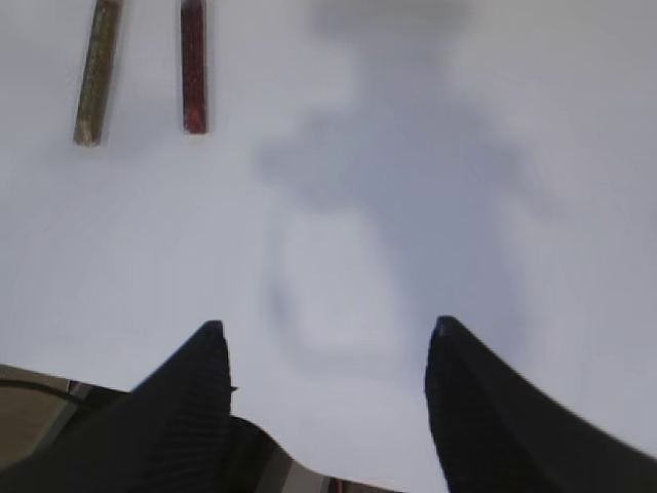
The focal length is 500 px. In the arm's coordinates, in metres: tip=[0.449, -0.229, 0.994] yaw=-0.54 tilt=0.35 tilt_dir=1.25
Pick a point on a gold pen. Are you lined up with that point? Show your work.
Gold pen: pixel (98, 72)
Where the gripper would land: (345, 240)
Error right in the image ~ -0.159 m
Error up in the image ~ 0.108 m
Image right, in the arm's axes = (cos(yaw), sin(yaw)) = (cos(-0.54), sin(-0.54)) = (0.858, -0.514)
Image up, in the arm's axes = (-sin(yaw), cos(yaw)) = (0.514, 0.858)
Move = error right * image right + error up * image up = -0.159 * (0.858, -0.514) + 0.108 * (0.514, 0.858) = (-0.081, 0.174) m
New position = tip + move = (0.449, -0.229) + (-0.081, 0.174) = (0.368, -0.055) m
Distance to move = sqrt((-0.081)**2 + 0.174**2) = 0.192 m
Lined up (within 0.02 m)? 0.192 >= 0.02, so no
